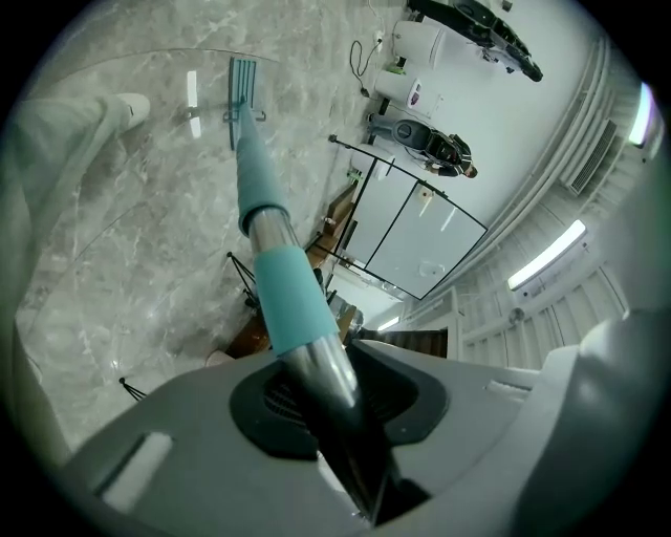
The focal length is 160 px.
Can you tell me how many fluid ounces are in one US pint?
16 fluid ounces

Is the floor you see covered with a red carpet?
No

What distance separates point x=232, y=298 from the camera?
1.00 metres

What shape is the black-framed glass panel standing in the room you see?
Rectangular

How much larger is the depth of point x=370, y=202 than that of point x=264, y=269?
2.69 metres

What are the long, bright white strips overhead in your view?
Ceiling lights

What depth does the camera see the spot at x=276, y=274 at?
0.08 metres

